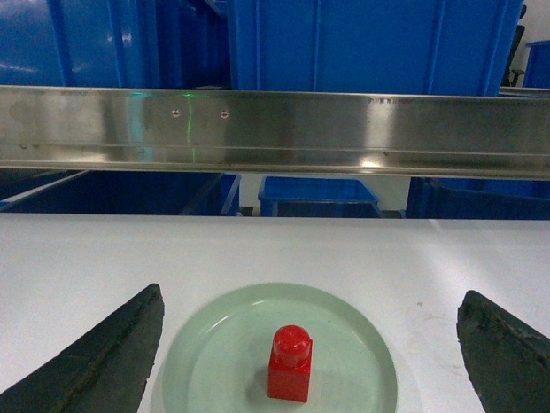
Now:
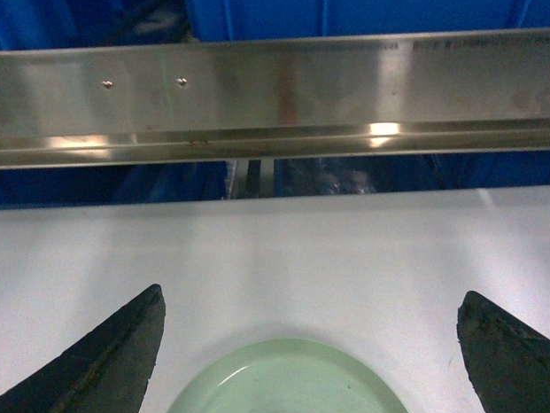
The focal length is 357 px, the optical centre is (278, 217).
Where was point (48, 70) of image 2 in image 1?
[140, 100]
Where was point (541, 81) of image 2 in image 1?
[451, 128]
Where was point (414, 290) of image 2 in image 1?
[380, 271]
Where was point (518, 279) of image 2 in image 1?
[458, 269]
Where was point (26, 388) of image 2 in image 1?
on the gripper
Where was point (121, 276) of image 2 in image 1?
[154, 256]
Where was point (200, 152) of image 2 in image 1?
[226, 167]
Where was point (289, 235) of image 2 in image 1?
[285, 237]
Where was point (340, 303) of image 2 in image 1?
[324, 276]
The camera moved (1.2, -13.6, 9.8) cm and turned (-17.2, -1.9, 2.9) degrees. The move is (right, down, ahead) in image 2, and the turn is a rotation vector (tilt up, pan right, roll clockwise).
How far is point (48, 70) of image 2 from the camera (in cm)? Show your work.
Match in image 1: (140, 100)
Lens distortion: small
Without the rotation = (140, 100) rotated by (17.2, 1.9, -2.9) degrees = (123, -25)
Disparity in y = -25 - 70 = -95 px
Pixels from centre = -25 - 217 = -242 px
Depth = (focal length * move down - pixels from centre * move ahead) / disparity = (357 * (-13.6) - (-242) * 9.8) / (-95) = (-4855.2 - (-2371.6)) / (-95) = -2483.6 / (-95) = 26.1 cm
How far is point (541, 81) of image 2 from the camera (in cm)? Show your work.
Match in image 1: (451, 128)
Lens distortion: small
Without the rotation = (451, 128) rotated by (17.2, 1.9, -2.9) degrees = (483, -13)
Disparity in y = -13 - 81 = -94 px
Pixels from centre = -13 - 217 = -230 px
Depth = (focal length * move down - pixels from centre * move ahead) / disparity = (357 * (-13.6) - (-230) * 9.8) / (-94) = (-4855.2 - (-2254)) / (-94) = -2601.2 / (-94) = 27.7 cm
